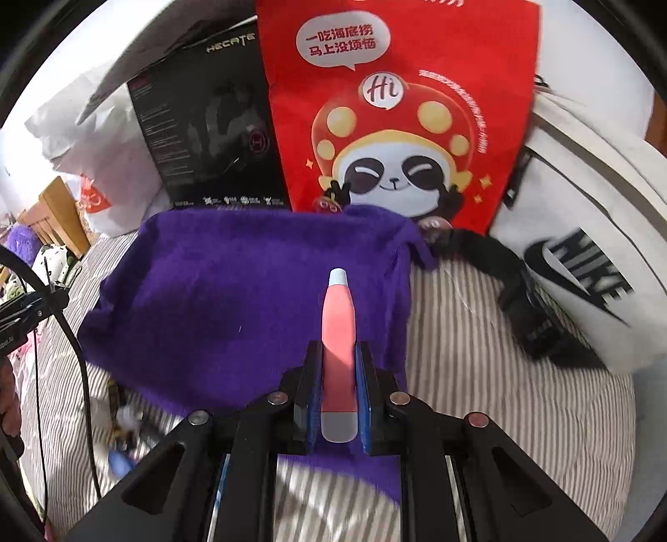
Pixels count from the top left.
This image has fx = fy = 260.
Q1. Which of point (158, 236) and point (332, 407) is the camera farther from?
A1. point (158, 236)

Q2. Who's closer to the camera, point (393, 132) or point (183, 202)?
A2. point (393, 132)

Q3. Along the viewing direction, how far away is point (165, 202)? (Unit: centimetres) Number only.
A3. 33.2

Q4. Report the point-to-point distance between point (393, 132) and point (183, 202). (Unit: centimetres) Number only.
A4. 31.2

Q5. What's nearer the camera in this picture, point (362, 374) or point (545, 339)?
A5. point (362, 374)

